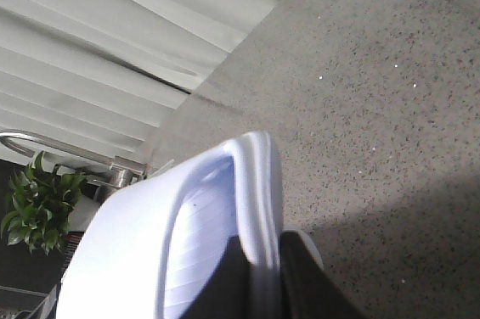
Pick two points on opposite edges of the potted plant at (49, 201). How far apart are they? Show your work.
True span ≈ 30.9 cm
Edge pixels: (27, 243), (64, 174)
Apparent span = sqrt((64 - 27)^2 + (243 - 174)^2) = 78 px
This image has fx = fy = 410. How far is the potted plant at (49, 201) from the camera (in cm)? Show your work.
Depth = focal length * true span / apparent span = 410 * 30.9 / 78 = 162.4 cm
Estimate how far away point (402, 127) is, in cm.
35.0
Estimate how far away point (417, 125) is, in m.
0.334
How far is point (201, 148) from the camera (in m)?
0.831
